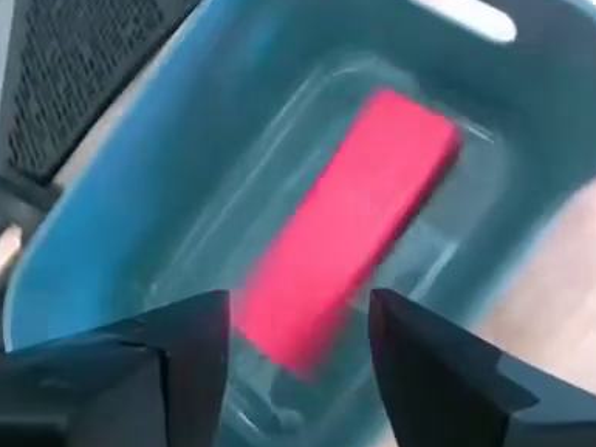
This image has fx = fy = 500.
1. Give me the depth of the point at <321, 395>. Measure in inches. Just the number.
6.6
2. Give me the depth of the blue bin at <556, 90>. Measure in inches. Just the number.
5.3
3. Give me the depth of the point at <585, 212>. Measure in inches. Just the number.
6.4
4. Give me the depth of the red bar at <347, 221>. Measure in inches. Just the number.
6.5
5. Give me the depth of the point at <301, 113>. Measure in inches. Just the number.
7.1
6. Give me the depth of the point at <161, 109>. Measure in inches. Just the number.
5.7
